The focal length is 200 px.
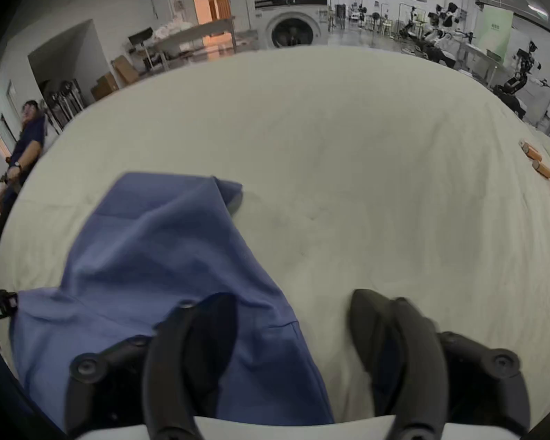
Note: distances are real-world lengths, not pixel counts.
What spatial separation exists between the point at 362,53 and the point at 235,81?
1.253 feet

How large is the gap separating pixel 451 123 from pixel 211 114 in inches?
14.06

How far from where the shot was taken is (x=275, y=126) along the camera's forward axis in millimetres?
205

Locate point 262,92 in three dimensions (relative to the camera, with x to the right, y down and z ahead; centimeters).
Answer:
(-2.4, -19.4, 26.1)

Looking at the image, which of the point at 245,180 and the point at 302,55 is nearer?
the point at 245,180

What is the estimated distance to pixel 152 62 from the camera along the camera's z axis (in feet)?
11.521

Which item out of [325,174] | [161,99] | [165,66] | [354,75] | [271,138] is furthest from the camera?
[165,66]

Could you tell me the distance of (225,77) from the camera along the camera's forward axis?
33.3cm

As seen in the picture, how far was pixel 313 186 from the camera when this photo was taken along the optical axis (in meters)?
0.156

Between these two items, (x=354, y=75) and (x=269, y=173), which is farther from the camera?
(x=354, y=75)

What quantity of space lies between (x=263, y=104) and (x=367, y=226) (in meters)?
0.210

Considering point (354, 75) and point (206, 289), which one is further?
point (354, 75)

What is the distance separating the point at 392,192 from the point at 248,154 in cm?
13.7

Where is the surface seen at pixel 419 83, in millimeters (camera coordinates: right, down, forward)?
(290, -278, 261)

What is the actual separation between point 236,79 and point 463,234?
1.392ft

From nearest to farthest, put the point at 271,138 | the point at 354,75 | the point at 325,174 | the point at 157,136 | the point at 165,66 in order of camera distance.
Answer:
the point at 325,174
the point at 271,138
the point at 157,136
the point at 354,75
the point at 165,66

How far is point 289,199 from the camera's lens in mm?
153

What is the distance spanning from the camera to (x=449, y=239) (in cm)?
11.5

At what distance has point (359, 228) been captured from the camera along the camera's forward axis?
0.441 ft

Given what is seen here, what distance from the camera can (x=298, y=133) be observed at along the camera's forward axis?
0.194 metres

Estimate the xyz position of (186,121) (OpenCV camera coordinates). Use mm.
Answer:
(-132, -140, 246)

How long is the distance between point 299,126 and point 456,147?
0.202 m

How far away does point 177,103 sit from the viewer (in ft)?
0.968
